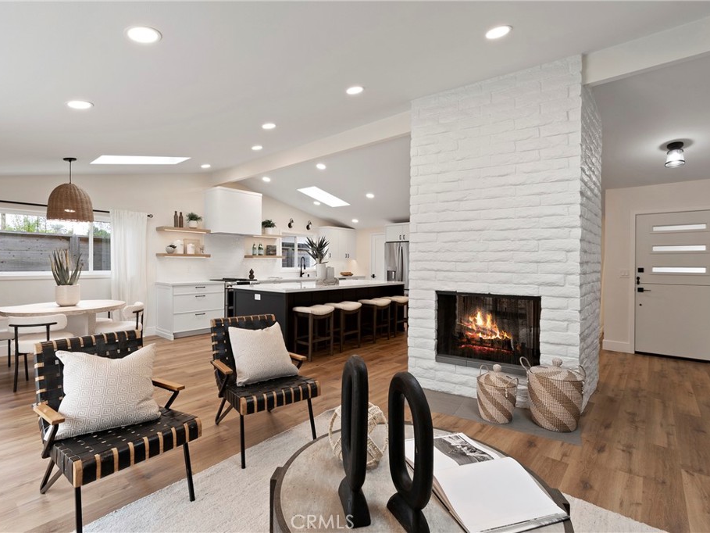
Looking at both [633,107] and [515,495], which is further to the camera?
[633,107]

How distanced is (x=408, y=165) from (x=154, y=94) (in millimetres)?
4026

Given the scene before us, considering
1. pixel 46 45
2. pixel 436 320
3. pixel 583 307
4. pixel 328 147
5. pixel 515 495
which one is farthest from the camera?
pixel 328 147

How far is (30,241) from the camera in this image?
5.01 metres

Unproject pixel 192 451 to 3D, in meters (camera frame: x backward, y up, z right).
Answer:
(-2.41, -1.16, -1.02)

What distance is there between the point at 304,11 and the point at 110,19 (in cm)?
92

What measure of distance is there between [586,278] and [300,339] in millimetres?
3233

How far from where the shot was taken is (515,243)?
3.14 meters

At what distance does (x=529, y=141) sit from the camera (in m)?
3.07

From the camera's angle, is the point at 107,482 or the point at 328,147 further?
the point at 328,147

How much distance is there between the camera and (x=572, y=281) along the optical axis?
2920 mm

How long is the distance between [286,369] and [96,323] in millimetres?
3055

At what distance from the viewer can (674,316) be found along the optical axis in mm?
5030

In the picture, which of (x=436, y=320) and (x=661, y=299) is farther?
(x=661, y=299)

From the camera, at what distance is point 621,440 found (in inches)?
105

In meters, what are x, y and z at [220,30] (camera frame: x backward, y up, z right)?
(-2.04, 1.25, -0.71)

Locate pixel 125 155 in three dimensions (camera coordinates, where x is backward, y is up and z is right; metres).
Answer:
(-4.50, 1.31, -2.72)

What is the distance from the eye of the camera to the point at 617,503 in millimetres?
1973

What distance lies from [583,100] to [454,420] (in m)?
2.52

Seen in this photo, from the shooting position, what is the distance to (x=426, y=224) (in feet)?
11.8

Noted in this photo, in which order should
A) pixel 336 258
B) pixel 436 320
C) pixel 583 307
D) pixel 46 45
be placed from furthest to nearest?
pixel 336 258, pixel 436 320, pixel 583 307, pixel 46 45

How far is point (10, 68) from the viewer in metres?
2.03

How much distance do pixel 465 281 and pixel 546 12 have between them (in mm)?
1936
